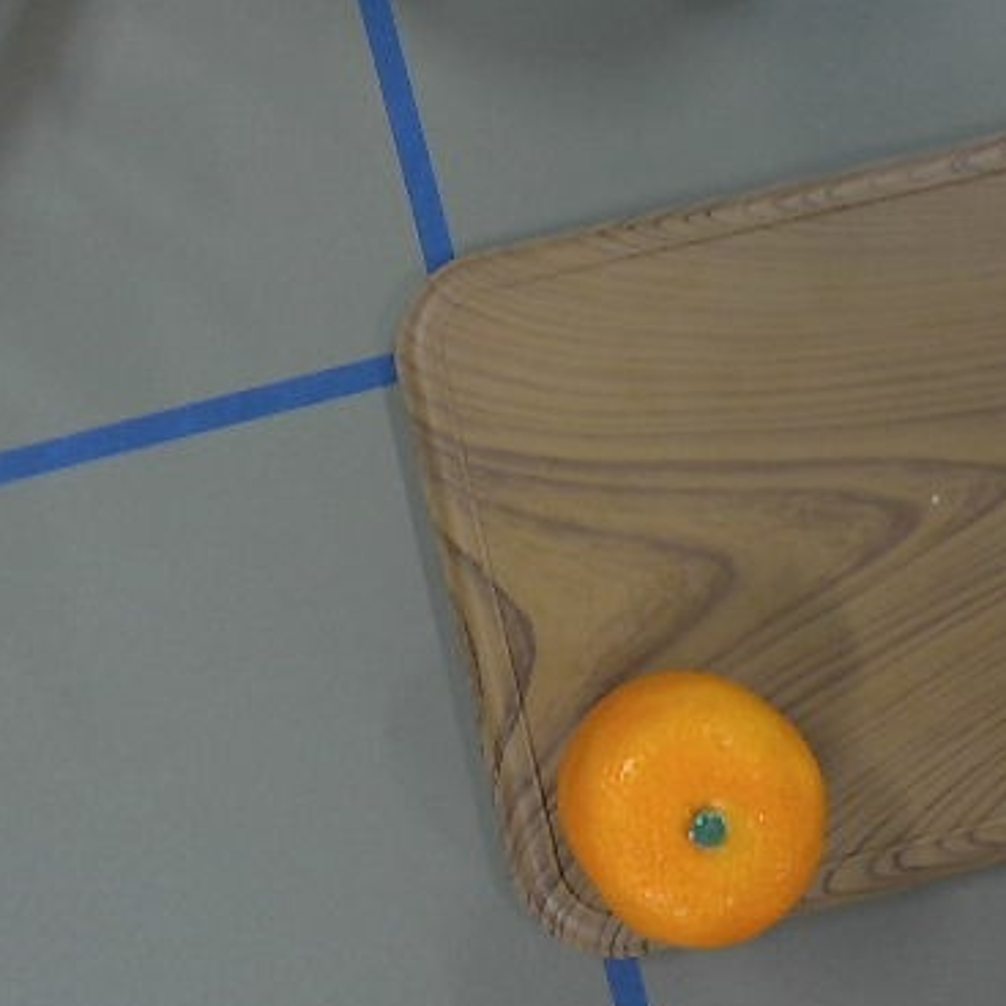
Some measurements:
Query: How far from the camera would you say the orange at pixel (692, 802) is? Tell me briefly.
Result: The estimated depth of the orange at pixel (692, 802) from the camera is 33.5 cm.
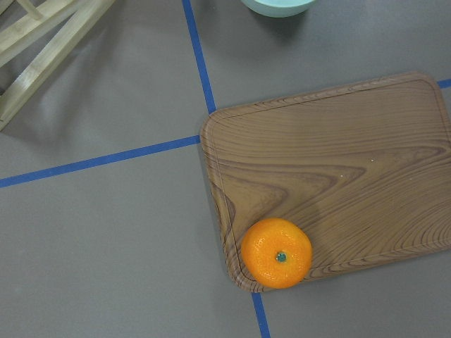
Query: How far from the camera would you say the orange at pixel (276, 249) is? Tell me briefly.
Result: The estimated depth of the orange at pixel (276, 249) from the camera is 32.6 cm.
